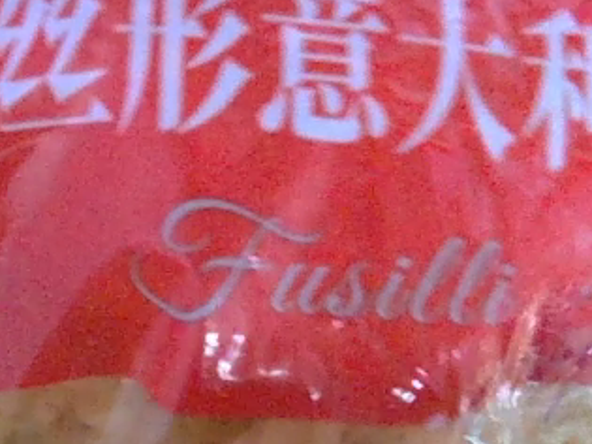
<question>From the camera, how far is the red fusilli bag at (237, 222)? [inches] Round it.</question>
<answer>3 inches</answer>
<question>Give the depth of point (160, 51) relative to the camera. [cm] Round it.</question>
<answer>7 centimetres</answer>
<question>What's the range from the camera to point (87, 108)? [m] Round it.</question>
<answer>0.07 metres</answer>
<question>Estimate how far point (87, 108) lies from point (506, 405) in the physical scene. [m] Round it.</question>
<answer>0.05 metres</answer>
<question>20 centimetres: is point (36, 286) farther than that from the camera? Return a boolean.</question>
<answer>false</answer>
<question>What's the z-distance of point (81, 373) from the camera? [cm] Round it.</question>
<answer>7 centimetres</answer>
